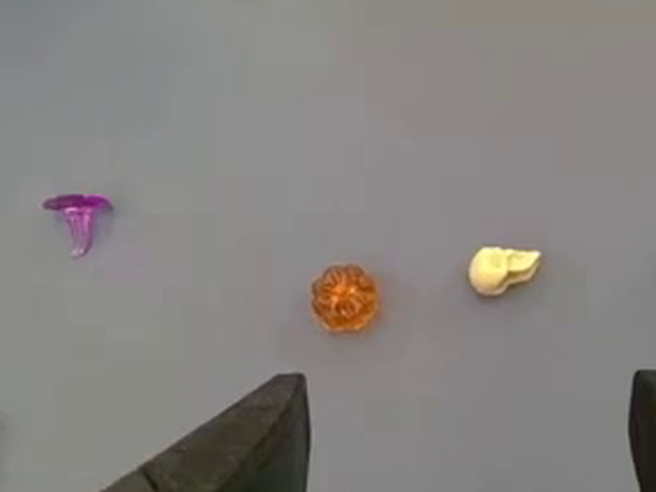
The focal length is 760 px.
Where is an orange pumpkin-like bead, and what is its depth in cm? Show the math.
Pixel: (347, 294)
Opposite edges: (312, 297), (379, 297)
Size in pixels = 379 − 312 = 67 px
Real size ≈ 2.3 cm
Distance = focal length × real size / size in pixels = 760 × 2.3 / 67 = 26.1 cm
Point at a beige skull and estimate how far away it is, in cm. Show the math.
Pixel: (502, 269)
Opposite edges: (470, 271), (534, 271)
Size in pixels = 534 − 470 = 64 px
Real size ≈ 2.2 cm
Distance = focal length × real size / size in pixels = 760 × 2.2 / 64 = 26.1 cm
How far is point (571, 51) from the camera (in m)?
0.29
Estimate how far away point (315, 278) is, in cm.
27.1
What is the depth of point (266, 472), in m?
0.08
